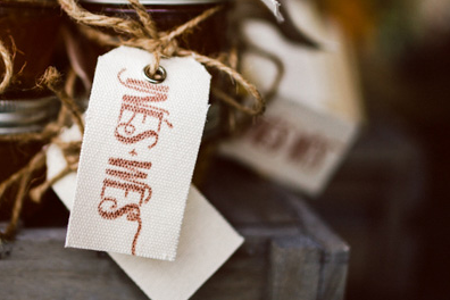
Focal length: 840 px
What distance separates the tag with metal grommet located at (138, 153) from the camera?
0.334 m
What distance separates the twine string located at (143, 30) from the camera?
0.350 m
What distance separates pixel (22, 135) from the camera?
0.369 m
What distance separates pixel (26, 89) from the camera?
0.369 m
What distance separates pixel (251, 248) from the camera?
0.377 m
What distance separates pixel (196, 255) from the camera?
0.358 m
